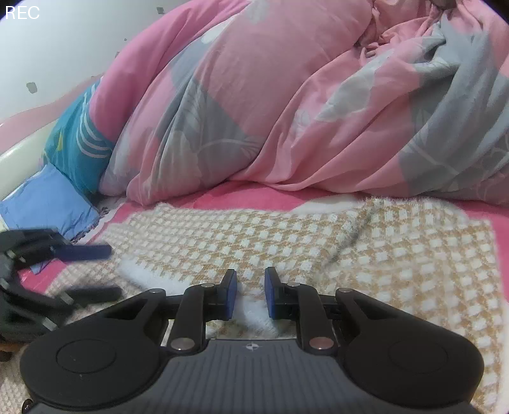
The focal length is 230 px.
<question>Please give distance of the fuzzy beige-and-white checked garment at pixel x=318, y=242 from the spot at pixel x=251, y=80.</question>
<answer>Approximately 20.4 cm.</answer>
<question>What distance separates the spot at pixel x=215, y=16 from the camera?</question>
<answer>The depth is 30.2 cm.</answer>
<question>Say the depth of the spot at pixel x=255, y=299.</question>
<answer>12.7 cm.</answer>
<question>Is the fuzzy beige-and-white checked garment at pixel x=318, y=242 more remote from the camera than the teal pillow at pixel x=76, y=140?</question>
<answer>no</answer>
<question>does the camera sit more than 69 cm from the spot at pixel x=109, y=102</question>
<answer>no</answer>
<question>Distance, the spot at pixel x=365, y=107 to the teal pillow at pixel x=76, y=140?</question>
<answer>Estimated: 53.1 cm.</answer>
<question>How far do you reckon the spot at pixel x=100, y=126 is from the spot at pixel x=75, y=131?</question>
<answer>That's roughly 9.2 cm.</answer>
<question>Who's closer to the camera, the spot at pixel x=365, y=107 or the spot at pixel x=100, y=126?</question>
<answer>It looks like the spot at pixel x=365, y=107 is nearer.</answer>
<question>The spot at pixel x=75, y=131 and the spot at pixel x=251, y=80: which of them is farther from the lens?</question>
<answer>The spot at pixel x=75, y=131 is the more distant one.</answer>
